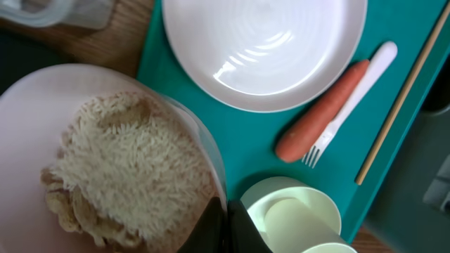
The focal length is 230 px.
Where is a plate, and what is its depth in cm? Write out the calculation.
Location: (264, 50)
Opposite edges: (176, 56), (351, 56)
Size in pixels = 351 − 176 = 175 px
True size ≈ 16.7 cm
Distance = focal length × true size / size in pixels = 230 × 16.7 / 175 = 21.9 cm
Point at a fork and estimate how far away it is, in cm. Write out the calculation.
Location: (384, 55)
Opposite edges: (305, 163), (394, 43)
Size in pixels = √((394 − 305)² + (163 − 43)²) = 149 px
True size ≈ 15.8 cm
Distance = focal length × true size / size in pixels = 230 × 15.8 / 149 = 24.4 cm
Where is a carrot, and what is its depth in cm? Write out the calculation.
Location: (297, 140)
Opposite edges: (280, 158), (365, 72)
Size in pixels = √((365 − 280)² + (158 − 72)²) = 121 px
True size ≈ 12.4 cm
Distance = focal length × true size / size in pixels = 230 × 12.4 / 121 = 23.6 cm
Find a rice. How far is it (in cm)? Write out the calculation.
Location: (131, 160)
Opposite edges: (103, 217), (173, 115)
Size in pixels = √((173 − 103)² + (217 − 115)²) = 124 px
True size ≈ 6.1 cm
Distance = focal length × true size / size in pixels = 230 × 6.1 / 124 = 11.3 cm
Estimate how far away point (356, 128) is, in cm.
26.8
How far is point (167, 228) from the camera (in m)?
0.111
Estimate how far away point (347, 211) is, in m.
0.297
